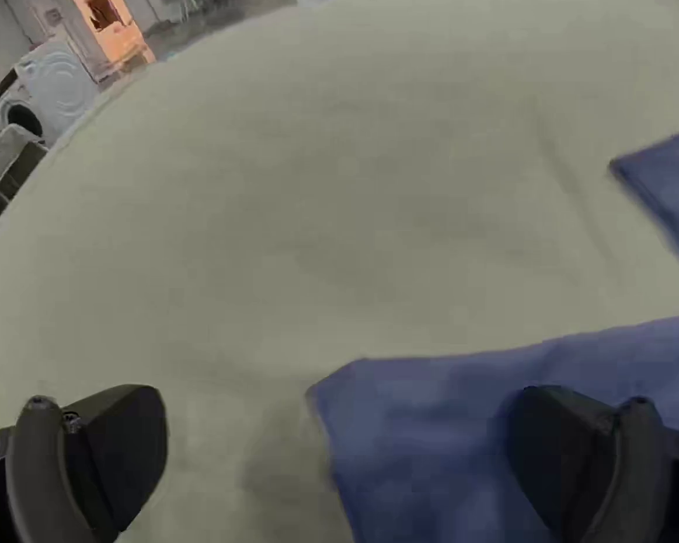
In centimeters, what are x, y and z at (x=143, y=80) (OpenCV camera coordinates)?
(-42.6, -40.0, 55.1)

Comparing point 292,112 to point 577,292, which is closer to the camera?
point 577,292

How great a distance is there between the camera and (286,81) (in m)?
0.298

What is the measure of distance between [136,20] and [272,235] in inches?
288.87

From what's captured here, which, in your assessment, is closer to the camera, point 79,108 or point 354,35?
point 354,35

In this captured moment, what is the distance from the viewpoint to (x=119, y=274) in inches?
7.83

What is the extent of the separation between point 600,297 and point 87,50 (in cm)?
804.4

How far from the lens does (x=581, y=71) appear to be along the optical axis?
0.193 m

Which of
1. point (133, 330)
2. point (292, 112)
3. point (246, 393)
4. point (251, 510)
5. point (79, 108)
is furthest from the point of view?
point (79, 108)

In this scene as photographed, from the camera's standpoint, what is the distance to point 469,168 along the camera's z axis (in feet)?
0.544

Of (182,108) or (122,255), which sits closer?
(122,255)

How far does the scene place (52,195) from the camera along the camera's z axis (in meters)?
0.358

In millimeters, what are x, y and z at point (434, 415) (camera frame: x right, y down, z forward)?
(32, 49, 103)

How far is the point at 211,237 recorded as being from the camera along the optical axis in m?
0.192

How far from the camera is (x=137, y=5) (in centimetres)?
403.8

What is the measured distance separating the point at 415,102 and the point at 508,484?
233mm

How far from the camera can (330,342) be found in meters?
0.134

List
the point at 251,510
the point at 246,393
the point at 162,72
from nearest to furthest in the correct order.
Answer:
1. the point at 251,510
2. the point at 246,393
3. the point at 162,72

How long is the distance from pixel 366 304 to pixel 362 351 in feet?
0.069

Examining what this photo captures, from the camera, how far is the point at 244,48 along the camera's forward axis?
433 mm

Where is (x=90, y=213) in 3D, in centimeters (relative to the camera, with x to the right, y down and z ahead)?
(-24.9, -5.1, 26.9)

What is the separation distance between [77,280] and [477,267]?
0.280 m

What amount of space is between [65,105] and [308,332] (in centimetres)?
252.1
